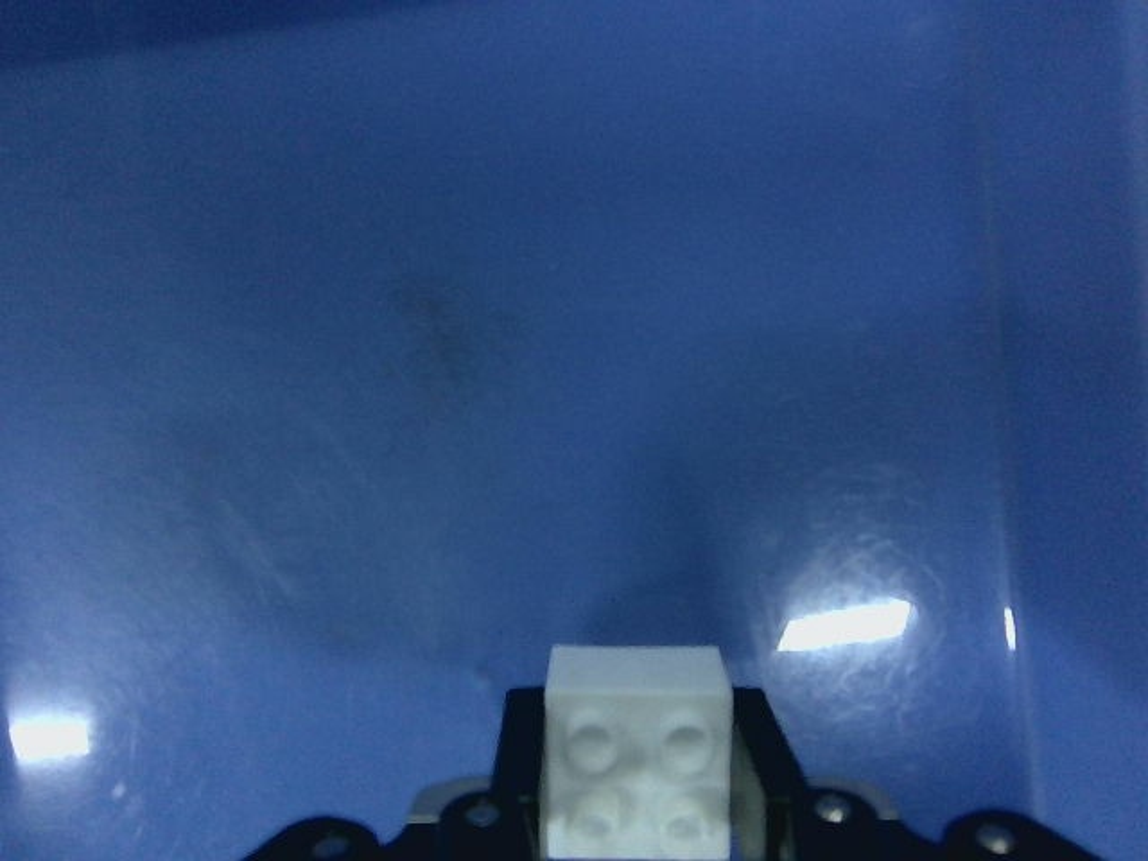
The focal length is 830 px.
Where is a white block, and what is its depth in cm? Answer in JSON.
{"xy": [639, 718], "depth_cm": 13.7}
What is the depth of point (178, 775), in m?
0.177
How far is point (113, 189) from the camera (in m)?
0.161
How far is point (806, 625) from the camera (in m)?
0.175
